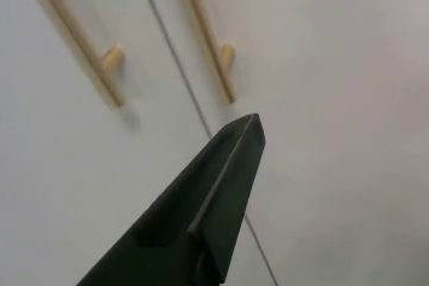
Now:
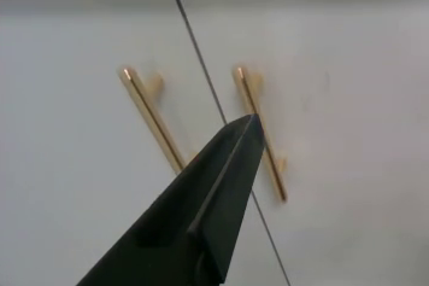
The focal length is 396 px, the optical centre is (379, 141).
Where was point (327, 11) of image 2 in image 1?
out of view
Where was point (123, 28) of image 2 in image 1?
out of view
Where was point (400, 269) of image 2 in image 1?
[387, 217]
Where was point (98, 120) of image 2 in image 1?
out of view
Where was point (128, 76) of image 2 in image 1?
out of view
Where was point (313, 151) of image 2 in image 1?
[260, 18]
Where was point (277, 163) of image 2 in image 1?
[213, 41]
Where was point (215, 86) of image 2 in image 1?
out of view
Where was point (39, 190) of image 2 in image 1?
out of view
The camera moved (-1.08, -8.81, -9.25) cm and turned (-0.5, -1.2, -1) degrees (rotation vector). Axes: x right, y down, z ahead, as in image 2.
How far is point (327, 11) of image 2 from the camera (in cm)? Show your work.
Match in image 1: out of view, so can't triangulate
Depth ~ 24.4 cm
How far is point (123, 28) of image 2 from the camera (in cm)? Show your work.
Match in image 1: out of view, so can't triangulate
Depth ~ 25.1 cm
